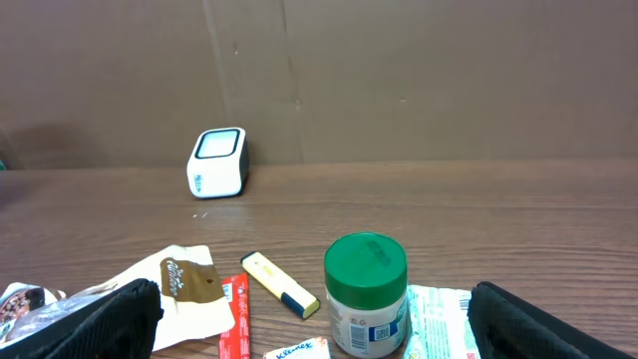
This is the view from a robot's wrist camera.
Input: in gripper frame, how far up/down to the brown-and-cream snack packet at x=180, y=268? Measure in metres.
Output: Down 0.166 m.
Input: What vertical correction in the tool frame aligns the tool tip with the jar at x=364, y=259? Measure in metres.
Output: Down 0.091 m.
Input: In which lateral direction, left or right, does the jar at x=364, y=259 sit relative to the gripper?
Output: Right.
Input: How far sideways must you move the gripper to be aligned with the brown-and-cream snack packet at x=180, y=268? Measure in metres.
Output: Left 0.149 m.
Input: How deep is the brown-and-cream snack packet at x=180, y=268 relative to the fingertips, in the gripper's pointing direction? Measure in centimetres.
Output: About 20.7 cm.
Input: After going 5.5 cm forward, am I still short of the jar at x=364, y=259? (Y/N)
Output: Y.
